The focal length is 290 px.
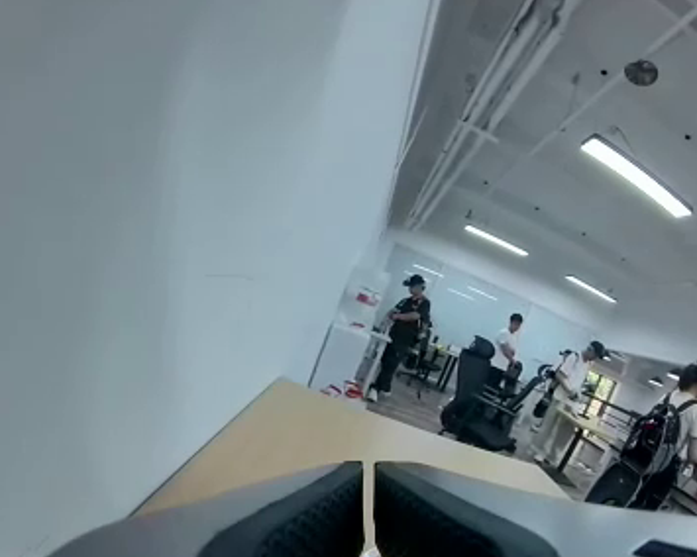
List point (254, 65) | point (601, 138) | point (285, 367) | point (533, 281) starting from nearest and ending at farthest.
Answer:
point (254, 65) < point (285, 367) < point (601, 138) < point (533, 281)

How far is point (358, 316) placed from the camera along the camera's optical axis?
201.9 centimetres

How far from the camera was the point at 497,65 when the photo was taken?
1.489 meters

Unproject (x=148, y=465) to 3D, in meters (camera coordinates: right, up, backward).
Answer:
(-0.245, -0.218, -0.276)

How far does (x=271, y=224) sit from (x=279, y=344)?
1.375 ft

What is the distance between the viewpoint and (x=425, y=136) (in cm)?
359.5

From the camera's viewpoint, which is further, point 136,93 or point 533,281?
point 533,281

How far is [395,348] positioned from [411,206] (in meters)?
2.118

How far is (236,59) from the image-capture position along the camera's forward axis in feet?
0.731

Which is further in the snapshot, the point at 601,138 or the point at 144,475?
the point at 601,138

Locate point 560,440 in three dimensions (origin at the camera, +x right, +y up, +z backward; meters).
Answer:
(2.422, -1.782, -2.600)

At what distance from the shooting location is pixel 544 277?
13.224 ft

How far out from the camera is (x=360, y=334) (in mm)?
1990

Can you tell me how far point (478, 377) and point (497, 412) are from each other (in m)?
0.428

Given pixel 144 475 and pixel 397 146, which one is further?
pixel 397 146

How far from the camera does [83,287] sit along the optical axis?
16.0 centimetres

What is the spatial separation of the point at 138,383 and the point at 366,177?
3.458 ft

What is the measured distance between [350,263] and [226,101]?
154.1cm

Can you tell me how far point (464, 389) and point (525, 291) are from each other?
2.744 metres

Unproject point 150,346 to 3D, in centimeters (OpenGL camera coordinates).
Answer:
(-18.9, -6.0, -24.8)

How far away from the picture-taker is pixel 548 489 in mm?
651

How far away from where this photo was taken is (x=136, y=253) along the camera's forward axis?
20.3 cm

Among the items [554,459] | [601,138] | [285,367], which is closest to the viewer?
[285,367]
